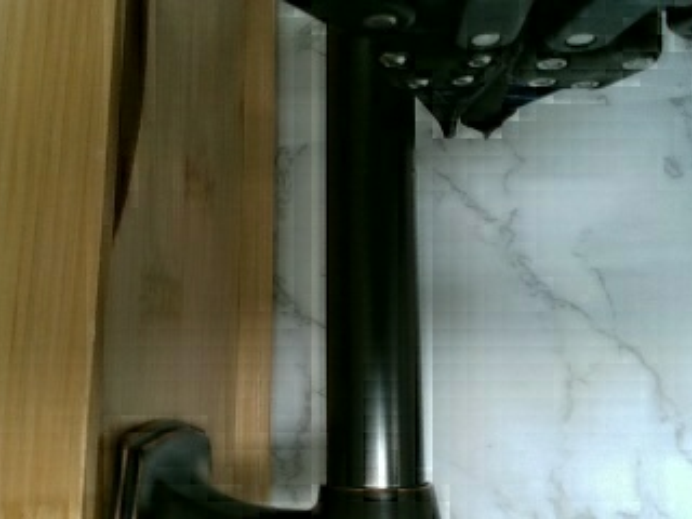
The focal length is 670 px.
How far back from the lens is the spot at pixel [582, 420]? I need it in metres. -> 0.220m from the camera.
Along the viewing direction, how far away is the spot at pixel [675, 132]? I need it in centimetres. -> It's roughly 23.2cm from the lens.
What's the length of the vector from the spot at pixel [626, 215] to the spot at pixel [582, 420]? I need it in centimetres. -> The distance is about 7.0cm.
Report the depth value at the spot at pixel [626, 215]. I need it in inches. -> 9.0in or so.
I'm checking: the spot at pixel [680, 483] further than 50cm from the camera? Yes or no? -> no
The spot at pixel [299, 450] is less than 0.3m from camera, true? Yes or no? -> yes
